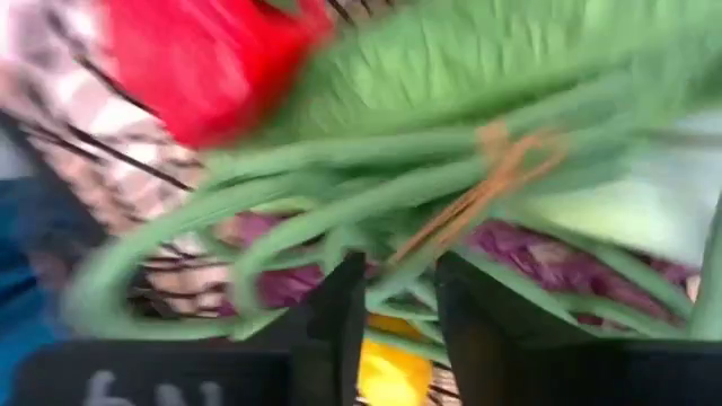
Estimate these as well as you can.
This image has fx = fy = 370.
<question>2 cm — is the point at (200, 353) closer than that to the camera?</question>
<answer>No.</answer>
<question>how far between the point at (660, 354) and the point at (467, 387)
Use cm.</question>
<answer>5.2 cm.</answer>
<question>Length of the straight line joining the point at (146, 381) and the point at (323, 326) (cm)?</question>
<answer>3.0 cm.</answer>
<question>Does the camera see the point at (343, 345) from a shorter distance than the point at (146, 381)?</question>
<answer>No.</answer>
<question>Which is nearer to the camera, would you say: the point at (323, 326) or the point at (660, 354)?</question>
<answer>The point at (660, 354).</answer>
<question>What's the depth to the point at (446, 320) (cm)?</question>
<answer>9.2 cm.</answer>
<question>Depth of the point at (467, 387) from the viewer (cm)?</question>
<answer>7.9 cm.</answer>
